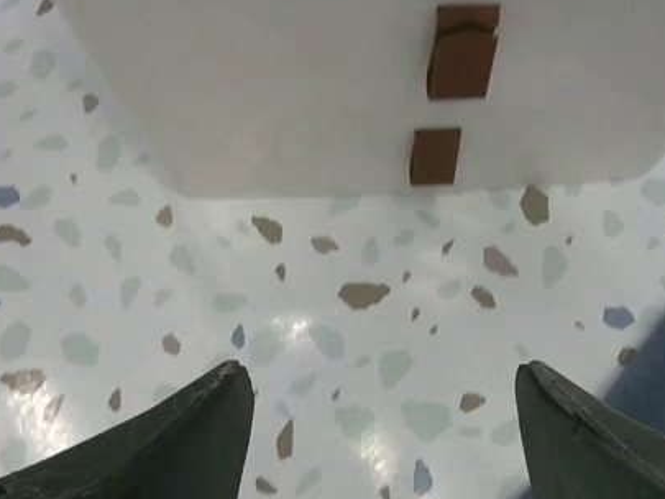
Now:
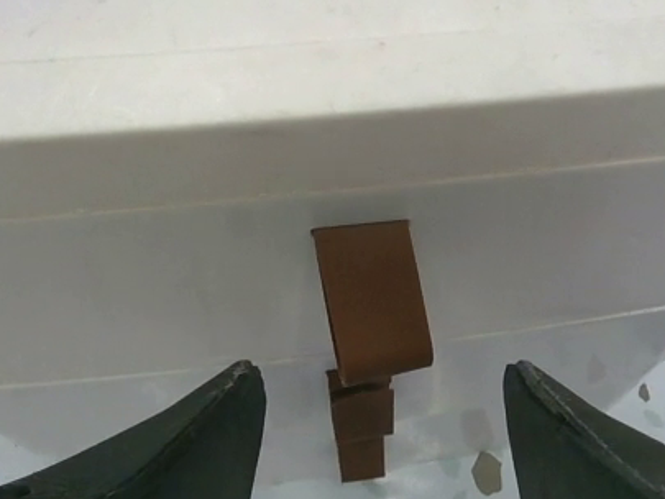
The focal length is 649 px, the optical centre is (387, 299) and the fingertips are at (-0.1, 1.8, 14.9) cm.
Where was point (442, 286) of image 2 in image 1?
out of view
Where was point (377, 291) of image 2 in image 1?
out of view
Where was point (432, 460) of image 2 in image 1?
[483, 193]
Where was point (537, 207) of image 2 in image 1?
out of view
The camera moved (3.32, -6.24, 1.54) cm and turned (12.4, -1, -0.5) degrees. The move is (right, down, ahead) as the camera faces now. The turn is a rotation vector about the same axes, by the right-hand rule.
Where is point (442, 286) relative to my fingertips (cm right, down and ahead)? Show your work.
Same point in image 1: out of view, so can't triangulate
Estimated depth: about 15.8 cm
Right of the camera = (x - centre x) * depth / focal length = (442 - 387) * 15.8 / 649 = 1.3 cm
Down from the camera = (y - centre y) * depth / focal length = (286 - 299) * 15.8 / 649 = -0.3 cm
From the fingertips = (right, down, depth) - fingertips = (1.3, -0.3, 15.8) - (-0.1, 1.8, 14.9) = (1.4, -2.1, 0.9) cm
Between the fingers? no
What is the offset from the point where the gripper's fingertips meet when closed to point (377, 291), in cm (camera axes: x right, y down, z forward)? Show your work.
Same point in image 1: out of view, so can't triangulate
Estimated depth: about 13.2 cm
Right of the camera = (x - centre x) * depth / focal length = (377 - 387) * 13.2 / 649 = -0.2 cm
Down from the camera = (y - centre y) * depth / focal length = (291 - 299) * 13.2 / 649 = -0.2 cm
From the fingertips = (right, down, depth) - fingertips = (-0.2, -0.2, 13.2) - (-0.1, 1.8, 14.9) = (-0.1, -2.0, -1.7) cm
Between the fingers? no
